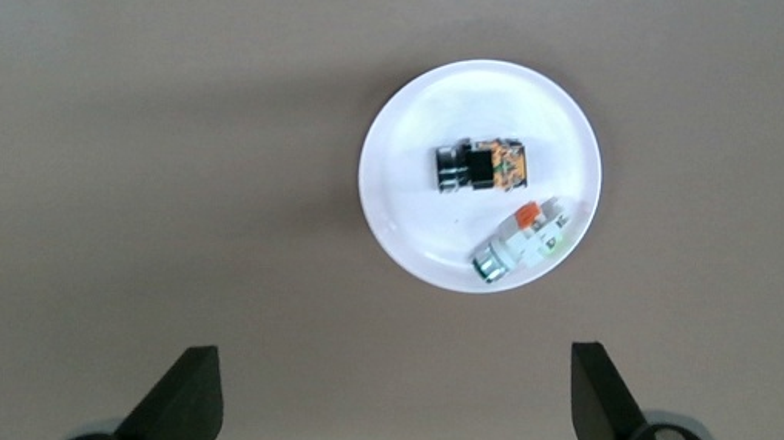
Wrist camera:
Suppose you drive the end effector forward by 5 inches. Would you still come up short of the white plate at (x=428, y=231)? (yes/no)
yes
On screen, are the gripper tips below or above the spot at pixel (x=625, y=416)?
above
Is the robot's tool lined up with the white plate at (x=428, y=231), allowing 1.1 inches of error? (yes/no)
no
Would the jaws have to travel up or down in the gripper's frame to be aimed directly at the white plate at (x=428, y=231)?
down
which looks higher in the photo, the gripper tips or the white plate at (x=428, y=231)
the white plate at (x=428, y=231)
